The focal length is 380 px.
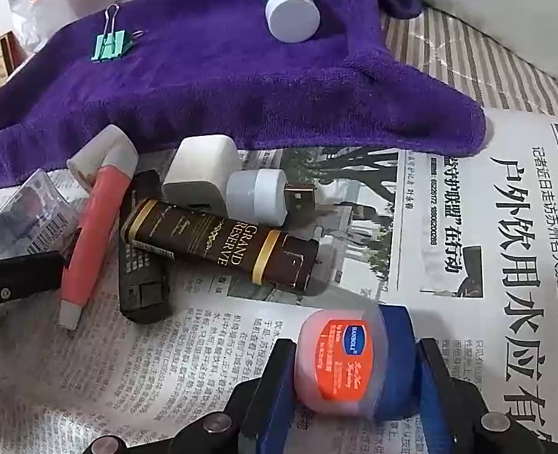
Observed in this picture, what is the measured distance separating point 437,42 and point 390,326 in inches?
9.03

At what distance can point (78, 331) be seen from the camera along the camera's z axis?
147 mm

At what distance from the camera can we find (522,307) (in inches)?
4.49

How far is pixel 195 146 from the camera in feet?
0.54

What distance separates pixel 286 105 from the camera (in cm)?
16.9

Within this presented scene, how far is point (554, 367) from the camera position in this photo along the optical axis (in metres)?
0.10

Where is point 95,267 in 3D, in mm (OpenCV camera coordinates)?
(-83, 16, 156)

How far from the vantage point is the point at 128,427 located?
111 millimetres

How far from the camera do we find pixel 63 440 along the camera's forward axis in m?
0.10

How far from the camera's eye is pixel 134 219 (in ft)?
0.49

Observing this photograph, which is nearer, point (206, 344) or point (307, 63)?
point (206, 344)

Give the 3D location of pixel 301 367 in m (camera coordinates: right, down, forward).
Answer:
(0.006, 0.040, 0.103)

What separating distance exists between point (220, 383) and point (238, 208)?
66 millimetres

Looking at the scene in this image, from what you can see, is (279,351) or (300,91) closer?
(279,351)

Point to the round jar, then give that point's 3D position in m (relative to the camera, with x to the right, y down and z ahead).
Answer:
[354, 369], at (0.020, 0.039, 0.097)

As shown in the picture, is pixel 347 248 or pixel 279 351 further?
pixel 347 248

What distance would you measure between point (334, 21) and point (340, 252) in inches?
8.18

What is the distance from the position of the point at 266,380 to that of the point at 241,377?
1.44 inches
